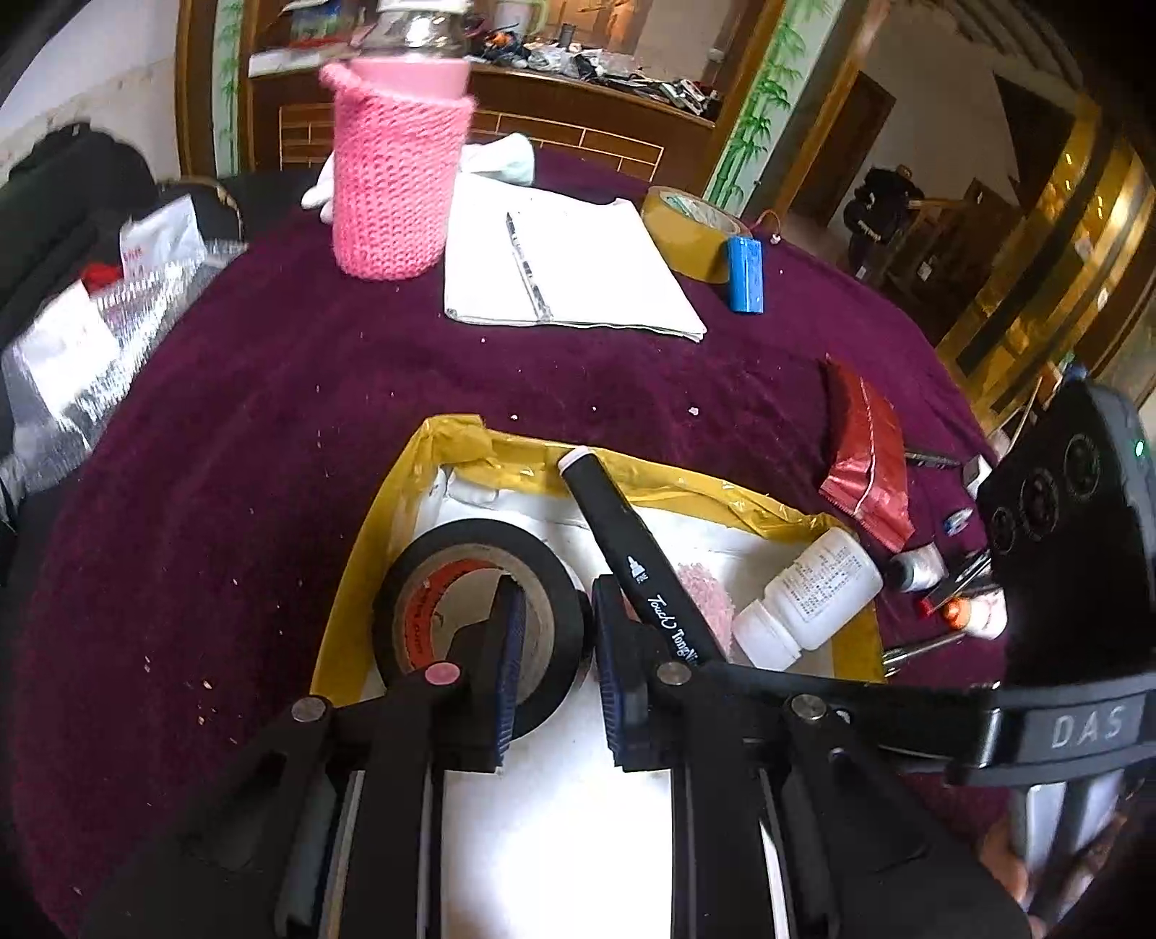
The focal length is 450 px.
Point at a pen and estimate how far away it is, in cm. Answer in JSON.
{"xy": [525, 271], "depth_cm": 26.8}
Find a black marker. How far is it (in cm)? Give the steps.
Position in the image: (623, 534)
Endpoints: (615, 576), (661, 548)
Size in the image = √((661 - 615)² + (576 - 548)²) = 54 px
Physical size ≈ 1.5 cm
Distance from the camera = focal length × physical size / size in the image = 450 × 1.5 / 54 = 12.5 cm
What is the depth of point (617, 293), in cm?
28.4
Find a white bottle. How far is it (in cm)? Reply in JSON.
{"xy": [808, 591], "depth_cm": 13.7}
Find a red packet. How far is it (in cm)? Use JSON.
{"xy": [868, 463], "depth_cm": 23.7}
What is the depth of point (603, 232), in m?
0.33
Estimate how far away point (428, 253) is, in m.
0.25
